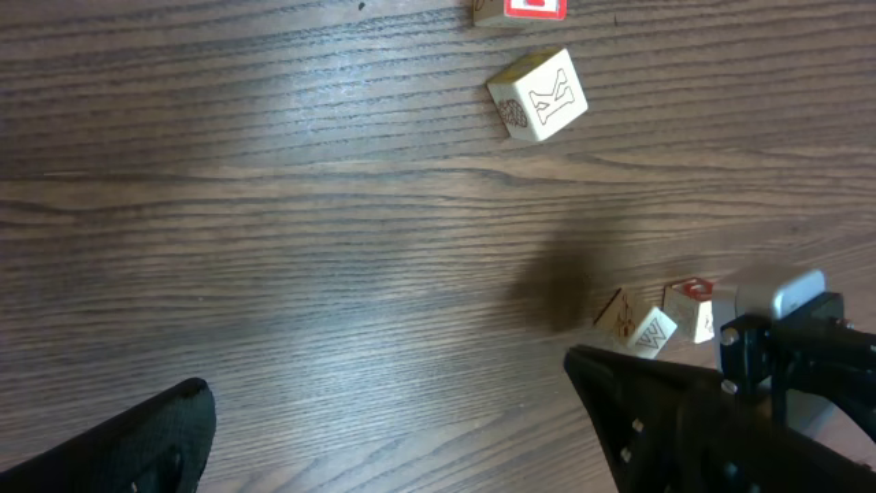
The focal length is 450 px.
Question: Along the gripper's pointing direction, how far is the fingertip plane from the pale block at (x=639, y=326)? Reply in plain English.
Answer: The fingertips would draw level with the pale block at (x=639, y=326) after a forward move of 16.3 cm.

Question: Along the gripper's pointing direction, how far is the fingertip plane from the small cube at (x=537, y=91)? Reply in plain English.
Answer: The fingertips would draw level with the small cube at (x=537, y=91) after a forward move of 13.4 cm.

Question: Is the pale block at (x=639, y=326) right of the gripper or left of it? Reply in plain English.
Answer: With the gripper as reference, the pale block at (x=639, y=326) sits to the right.

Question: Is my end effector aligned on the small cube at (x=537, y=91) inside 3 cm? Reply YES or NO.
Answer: NO

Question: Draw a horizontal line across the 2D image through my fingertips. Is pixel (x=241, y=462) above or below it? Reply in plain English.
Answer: In the 2D image, pixel (x=241, y=462) is below the fingertips.

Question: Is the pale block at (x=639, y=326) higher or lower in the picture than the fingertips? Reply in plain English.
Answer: In the picture, the pale block at (x=639, y=326) appears higher than the fingertips.

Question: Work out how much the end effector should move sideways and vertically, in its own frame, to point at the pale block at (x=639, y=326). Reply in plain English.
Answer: The alignment correction needed for the pale block at (x=639, y=326) in the end effector's frame is 12.9 cm to the right and 9.8 cm down.

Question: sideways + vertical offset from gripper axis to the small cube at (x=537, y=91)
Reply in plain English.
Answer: Aligning the claw with the small cube at (x=537, y=91) in the tool frame takes 4.3 cm to the right and 4.8 cm up.

